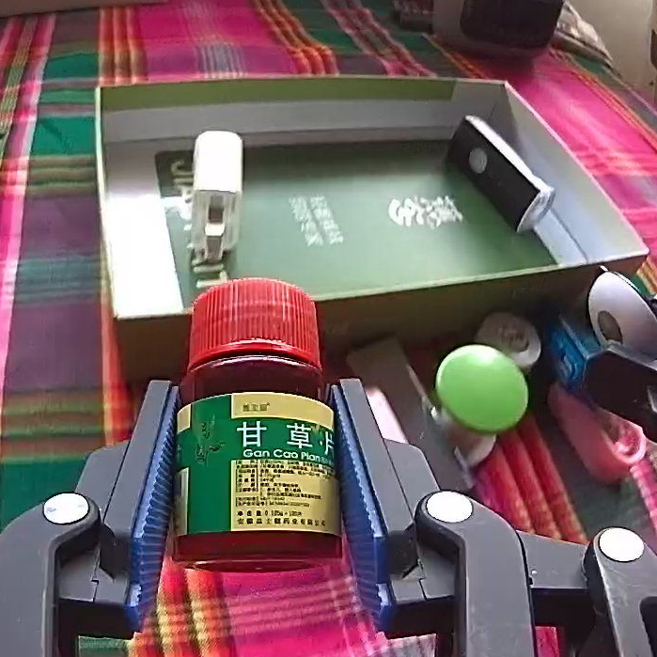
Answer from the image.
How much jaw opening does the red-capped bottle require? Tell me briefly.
Looks like 2.9cm.

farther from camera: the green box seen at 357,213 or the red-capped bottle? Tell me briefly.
The green box, it's more distant.

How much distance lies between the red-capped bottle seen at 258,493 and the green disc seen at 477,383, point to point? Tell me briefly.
approx 11.4cm

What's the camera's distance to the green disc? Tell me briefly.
Approximately 17.7cm.

